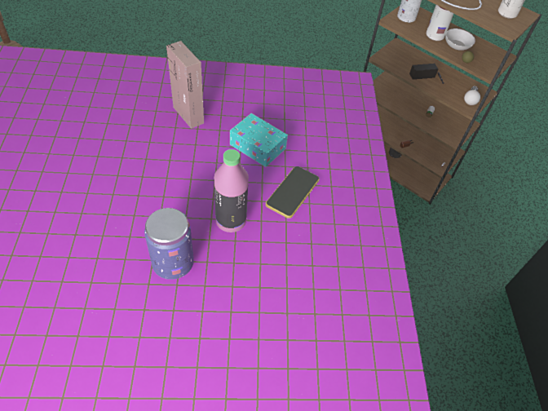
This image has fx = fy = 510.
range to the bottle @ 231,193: 38.8 inches
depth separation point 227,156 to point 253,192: 8.5 inches
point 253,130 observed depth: 47.7 inches
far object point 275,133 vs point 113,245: Point 275,133
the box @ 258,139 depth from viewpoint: 47.0 inches
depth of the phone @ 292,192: 45.6 inches
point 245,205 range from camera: 41.3 inches
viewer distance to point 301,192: 45.7 inches
